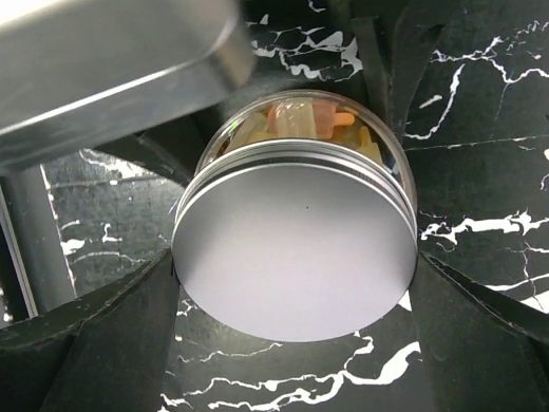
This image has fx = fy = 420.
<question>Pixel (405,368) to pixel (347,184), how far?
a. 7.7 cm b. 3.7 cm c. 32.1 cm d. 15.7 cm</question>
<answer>d</answer>
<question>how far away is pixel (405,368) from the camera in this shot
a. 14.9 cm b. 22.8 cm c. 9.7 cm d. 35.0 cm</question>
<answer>b</answer>
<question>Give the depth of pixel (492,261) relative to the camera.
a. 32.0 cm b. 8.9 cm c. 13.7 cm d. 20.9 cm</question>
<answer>d</answer>
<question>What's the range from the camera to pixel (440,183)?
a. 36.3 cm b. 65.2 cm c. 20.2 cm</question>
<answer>c</answer>
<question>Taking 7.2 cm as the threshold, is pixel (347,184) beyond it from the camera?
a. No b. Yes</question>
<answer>b</answer>
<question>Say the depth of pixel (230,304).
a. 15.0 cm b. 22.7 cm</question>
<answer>a</answer>
